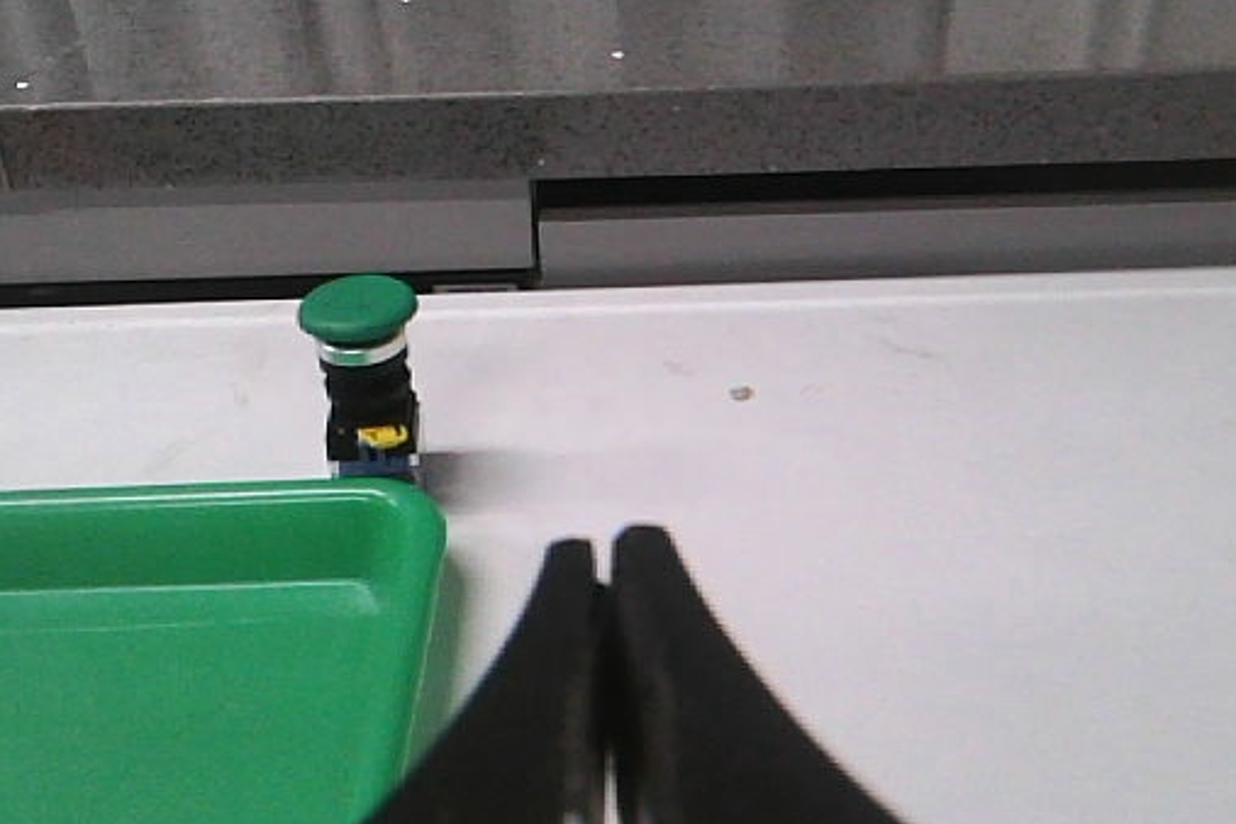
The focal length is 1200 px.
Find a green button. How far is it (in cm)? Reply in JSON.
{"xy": [357, 310], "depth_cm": 38.9}
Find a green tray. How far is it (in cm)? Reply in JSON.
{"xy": [135, 696], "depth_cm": 34.9}
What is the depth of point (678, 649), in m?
0.089
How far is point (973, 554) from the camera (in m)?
0.390
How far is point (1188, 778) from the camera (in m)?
0.312
